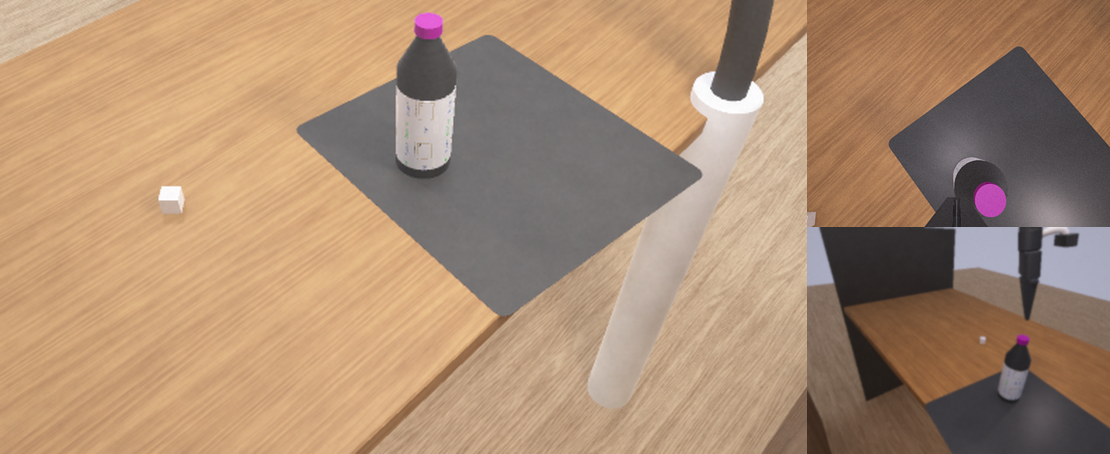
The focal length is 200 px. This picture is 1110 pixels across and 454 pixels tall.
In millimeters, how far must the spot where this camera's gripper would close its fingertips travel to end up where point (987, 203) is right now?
47

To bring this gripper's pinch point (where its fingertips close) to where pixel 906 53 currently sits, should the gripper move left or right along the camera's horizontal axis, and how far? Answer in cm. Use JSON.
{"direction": "left", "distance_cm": 10.9}

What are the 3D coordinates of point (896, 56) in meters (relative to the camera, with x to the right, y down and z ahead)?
(-0.131, -0.121, 0.426)

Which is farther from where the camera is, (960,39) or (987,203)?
(960,39)

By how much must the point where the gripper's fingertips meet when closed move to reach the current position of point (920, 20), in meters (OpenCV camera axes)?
(-0.082, -0.275, 0.284)

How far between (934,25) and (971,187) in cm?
35.7

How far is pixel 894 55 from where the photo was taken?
42.6 centimetres

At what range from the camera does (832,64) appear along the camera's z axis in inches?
16.46

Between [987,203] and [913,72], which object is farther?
[913,72]

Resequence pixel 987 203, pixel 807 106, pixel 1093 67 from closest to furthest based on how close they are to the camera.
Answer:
pixel 987 203
pixel 807 106
pixel 1093 67

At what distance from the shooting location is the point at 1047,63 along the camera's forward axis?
43.6 centimetres

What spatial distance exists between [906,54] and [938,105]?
13.0 cm

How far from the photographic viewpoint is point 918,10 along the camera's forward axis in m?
0.447

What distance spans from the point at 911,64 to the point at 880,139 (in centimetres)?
16.6

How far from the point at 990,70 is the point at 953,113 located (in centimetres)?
12.2

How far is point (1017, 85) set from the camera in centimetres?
42.4

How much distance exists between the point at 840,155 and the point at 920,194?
0.559ft

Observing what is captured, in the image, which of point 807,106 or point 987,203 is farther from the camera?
point 807,106

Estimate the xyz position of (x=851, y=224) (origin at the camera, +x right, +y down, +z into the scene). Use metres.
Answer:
(-0.194, 0.201, 0.366)

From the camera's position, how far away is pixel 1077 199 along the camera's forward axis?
388 mm

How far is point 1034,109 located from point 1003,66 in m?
0.112

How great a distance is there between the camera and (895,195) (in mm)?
377

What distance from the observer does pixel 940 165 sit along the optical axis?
1.279 feet

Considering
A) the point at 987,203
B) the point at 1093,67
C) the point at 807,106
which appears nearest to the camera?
the point at 987,203

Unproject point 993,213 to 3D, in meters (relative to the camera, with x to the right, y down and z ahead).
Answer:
(0.033, 0.095, 0.191)

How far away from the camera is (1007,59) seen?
1.424 ft
